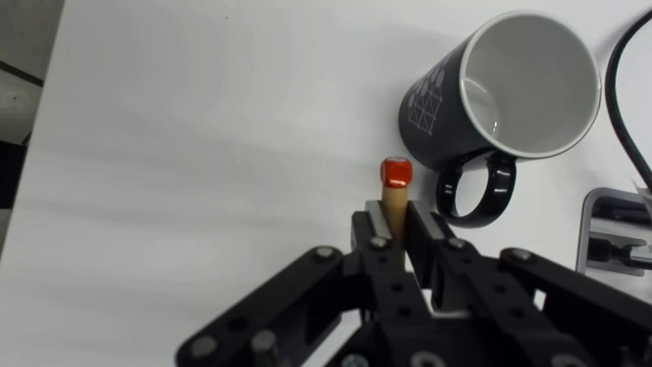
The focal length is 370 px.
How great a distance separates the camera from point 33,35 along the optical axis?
3.324 ft

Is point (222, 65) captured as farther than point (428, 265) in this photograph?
Yes

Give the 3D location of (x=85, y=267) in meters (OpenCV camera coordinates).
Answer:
(-0.168, 0.058, 0.262)

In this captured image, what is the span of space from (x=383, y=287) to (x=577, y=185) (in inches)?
11.41

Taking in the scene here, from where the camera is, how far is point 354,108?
11.46 inches

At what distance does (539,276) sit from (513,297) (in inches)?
0.91

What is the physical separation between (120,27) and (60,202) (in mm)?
132

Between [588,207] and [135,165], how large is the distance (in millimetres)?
357

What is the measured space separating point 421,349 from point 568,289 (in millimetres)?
58

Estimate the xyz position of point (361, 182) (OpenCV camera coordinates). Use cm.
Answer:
(2.7, -0.1, 29.0)

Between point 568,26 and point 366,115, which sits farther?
point 366,115

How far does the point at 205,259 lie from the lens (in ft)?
0.893

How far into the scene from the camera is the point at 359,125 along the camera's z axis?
0.291 m

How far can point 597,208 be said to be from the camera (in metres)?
0.312

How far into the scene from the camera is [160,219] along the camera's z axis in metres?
0.270

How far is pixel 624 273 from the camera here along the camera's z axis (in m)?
0.308

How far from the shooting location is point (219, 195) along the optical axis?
0.904 feet

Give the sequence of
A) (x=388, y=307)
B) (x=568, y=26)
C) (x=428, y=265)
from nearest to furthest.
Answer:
(x=388, y=307)
(x=428, y=265)
(x=568, y=26)

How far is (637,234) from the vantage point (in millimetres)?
310

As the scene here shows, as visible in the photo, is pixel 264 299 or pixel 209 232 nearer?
pixel 264 299

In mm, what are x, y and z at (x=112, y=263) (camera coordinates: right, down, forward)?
(-151, 56, 264)

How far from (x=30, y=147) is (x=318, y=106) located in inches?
8.11

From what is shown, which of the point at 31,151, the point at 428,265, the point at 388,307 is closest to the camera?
the point at 388,307
